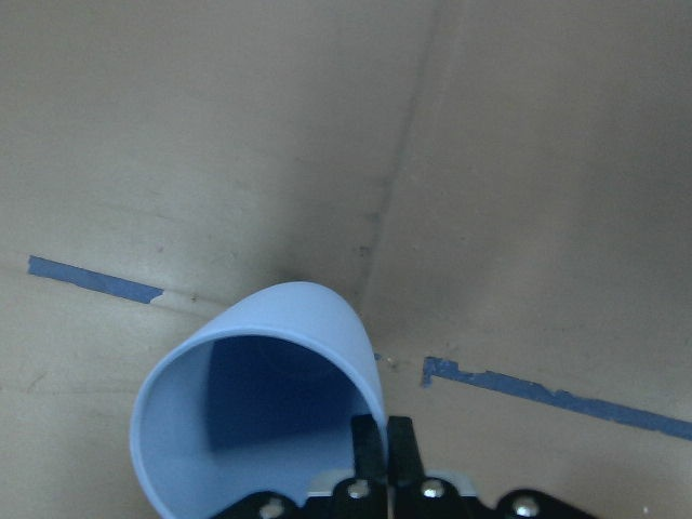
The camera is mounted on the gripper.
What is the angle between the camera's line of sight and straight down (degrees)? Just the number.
6
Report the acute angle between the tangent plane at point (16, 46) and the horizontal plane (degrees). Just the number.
0
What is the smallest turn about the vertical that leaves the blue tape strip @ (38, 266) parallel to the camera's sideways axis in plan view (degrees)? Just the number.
15
